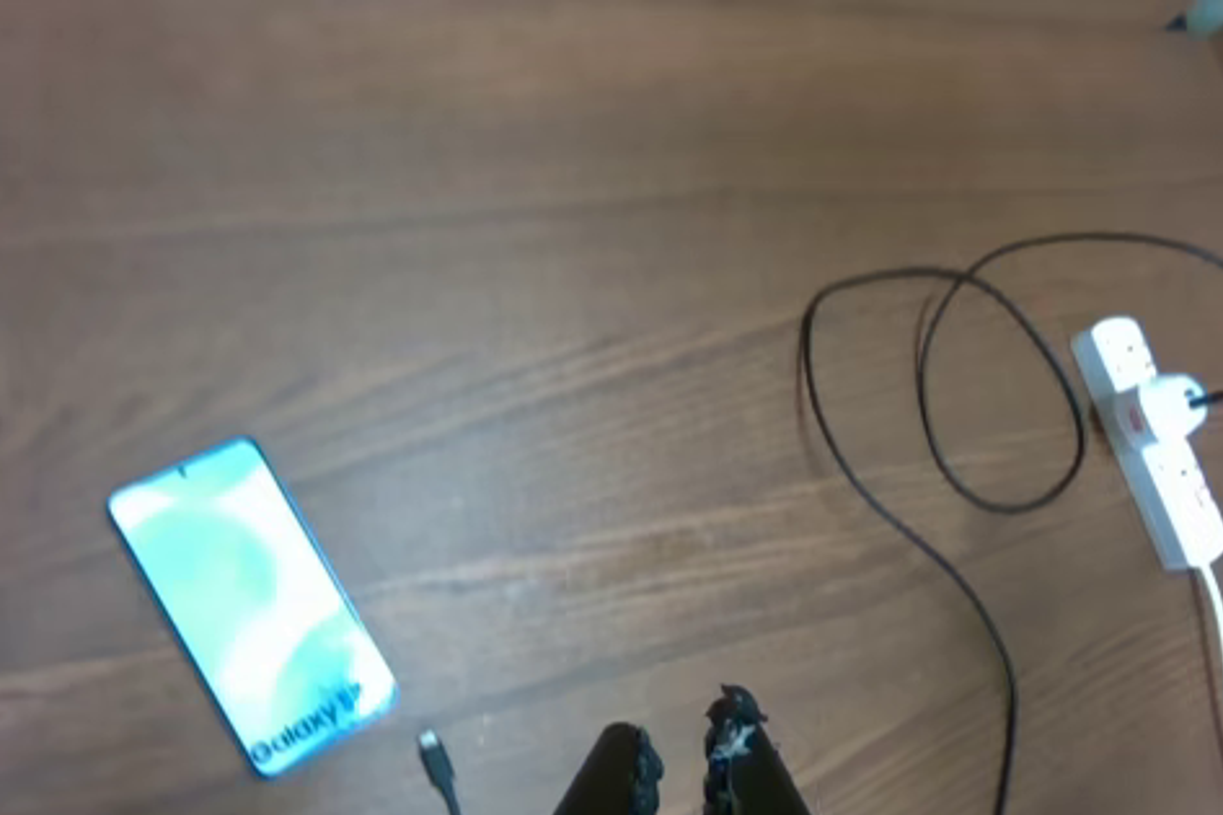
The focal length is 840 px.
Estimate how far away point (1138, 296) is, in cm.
74.2
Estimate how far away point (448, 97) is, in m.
0.529
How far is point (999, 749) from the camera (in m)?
0.571
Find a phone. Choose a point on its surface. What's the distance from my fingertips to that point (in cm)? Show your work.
Where the fingertips would meet: pixel (643, 764), depth ≈ 9.5 cm
Phone: pixel (249, 593), depth ≈ 41.2 cm
Forward = object depth - fingertip depth = 41.2 - 9.5 = 31.7 cm
Right of the fingertips ≈ -19.7 cm
Down from the fingertips ≈ 2.9 cm
Distance = sqrt(forward^2 + right^2 + down^2) = sqrt(31.7^2 + (-19.7)^2 + 2.9^2) = 37.4 cm
